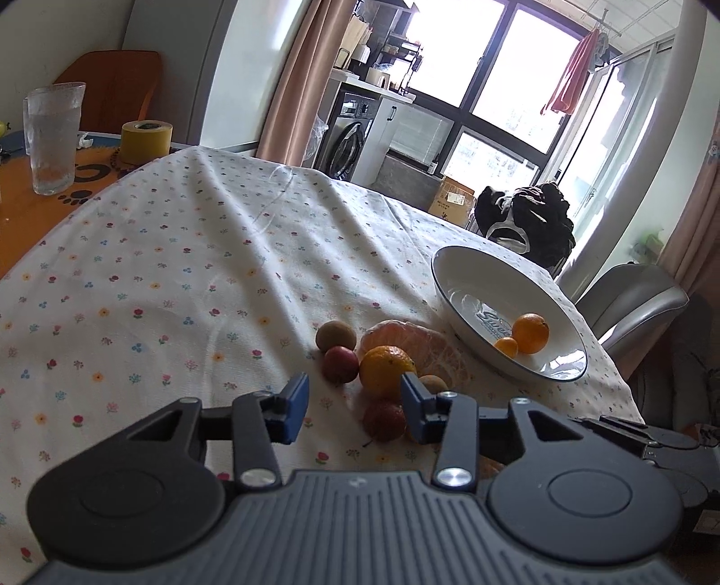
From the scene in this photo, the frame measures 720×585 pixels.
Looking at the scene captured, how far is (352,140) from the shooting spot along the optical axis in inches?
72.30

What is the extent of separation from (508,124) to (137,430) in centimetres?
298.3

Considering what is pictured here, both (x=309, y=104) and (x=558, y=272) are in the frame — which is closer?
(x=309, y=104)

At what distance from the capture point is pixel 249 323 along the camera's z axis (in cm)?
23.1

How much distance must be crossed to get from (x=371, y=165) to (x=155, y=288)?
2.525 m

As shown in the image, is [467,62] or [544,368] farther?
[467,62]

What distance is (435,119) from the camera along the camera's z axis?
8.267 feet

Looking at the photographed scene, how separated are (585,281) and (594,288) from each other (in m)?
0.065

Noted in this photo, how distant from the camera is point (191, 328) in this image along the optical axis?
0.674ft

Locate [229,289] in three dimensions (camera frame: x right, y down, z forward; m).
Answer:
(-0.098, -0.009, 0.247)

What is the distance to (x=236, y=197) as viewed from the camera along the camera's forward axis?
37.2 cm

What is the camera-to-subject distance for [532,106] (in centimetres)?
210.5

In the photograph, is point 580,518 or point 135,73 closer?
point 580,518

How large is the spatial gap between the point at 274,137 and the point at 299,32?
425 mm

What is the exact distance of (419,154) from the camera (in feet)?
8.902

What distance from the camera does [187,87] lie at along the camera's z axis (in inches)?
28.92

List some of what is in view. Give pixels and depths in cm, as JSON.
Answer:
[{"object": "yellow tape roll", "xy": [146, 141], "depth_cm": 35.7}, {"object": "white bowl", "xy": [455, 288], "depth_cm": 36.1}, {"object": "grey chair", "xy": [630, 306], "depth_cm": 91.3}]

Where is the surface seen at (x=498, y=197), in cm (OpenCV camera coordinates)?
(58.0, -42.1, 123.0)
